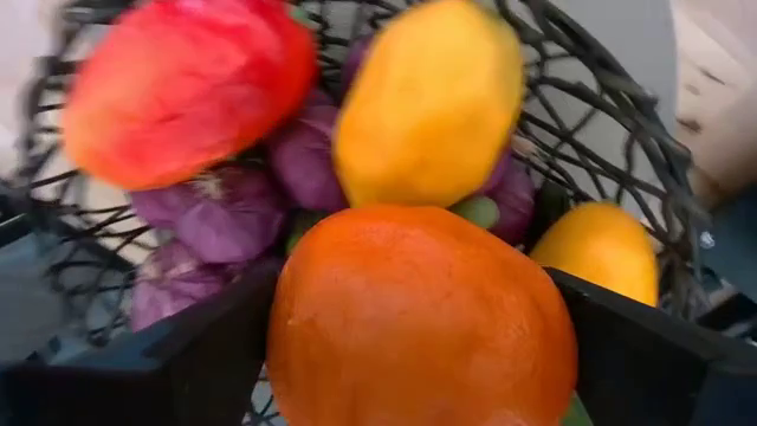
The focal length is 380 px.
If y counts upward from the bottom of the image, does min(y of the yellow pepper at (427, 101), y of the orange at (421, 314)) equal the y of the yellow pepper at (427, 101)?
no
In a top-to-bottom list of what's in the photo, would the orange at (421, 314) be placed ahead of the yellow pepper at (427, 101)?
no
